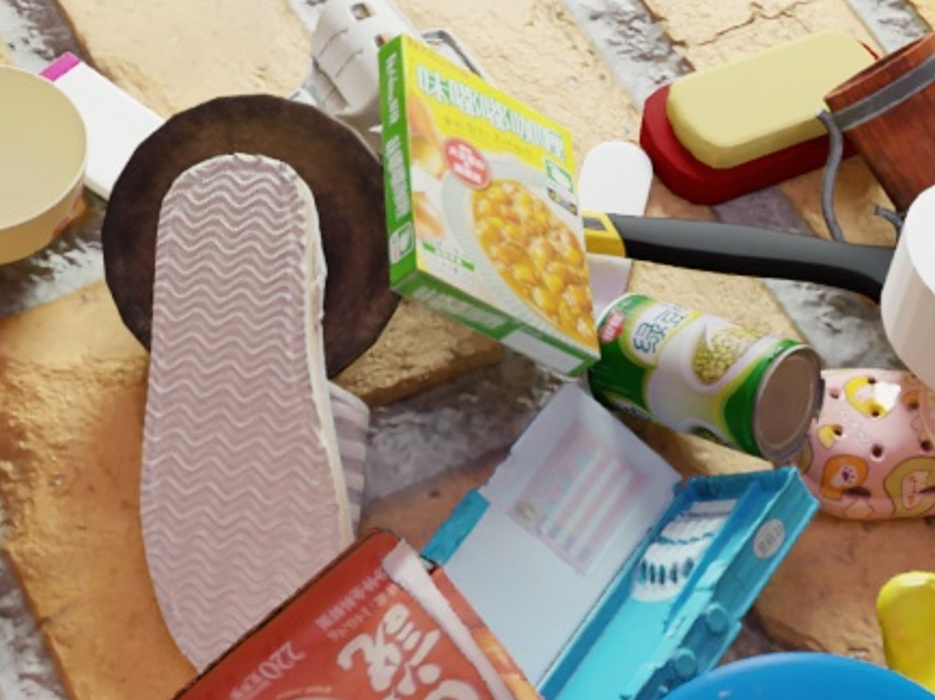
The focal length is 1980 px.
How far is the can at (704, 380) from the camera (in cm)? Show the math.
Edges: (598, 342), (820, 411)
Actual size parallel to the image plane ≈ 12.7 cm
Apparent size = √((820 − 598)² + (411 − 342)²) = 232 px
Distance from the camera = focal length × actual size ÷ apparent size = 1980 × 12.7 ÷ 232 = 108.4 cm
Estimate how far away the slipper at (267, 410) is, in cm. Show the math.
Edges: (228, 155), (205, 668)
Actual size parallel to the image plane ≈ 26.4 cm
Apparent size = √((228 − 205)² + (668 − 155)²) = 514 px
Distance from the camera = focal length × actual size ÷ apparent size = 1980 × 26.4 ÷ 514 = 101.7 cm
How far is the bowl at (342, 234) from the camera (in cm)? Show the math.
Edges: (100, 236), (387, 236)
Actual size parallel to the image plane ≈ 15.6 cm
Apparent size = 387 − 100 = 287 px
Distance from the camera = focal length × actual size ÷ apparent size = 1980 × 15.6 ÷ 287 = 107.6 cm
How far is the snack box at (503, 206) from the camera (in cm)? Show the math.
Edges: (392, 39), (581, 373)
Actual size parallel to the image plane ≈ 20.9 cm
Apparent size = √((581 − 392)² + (373 − 39)²) = 384 px
Distance from the camera = focal length × actual size ÷ apparent size = 1980 × 20.9 ÷ 384 = 107.8 cm
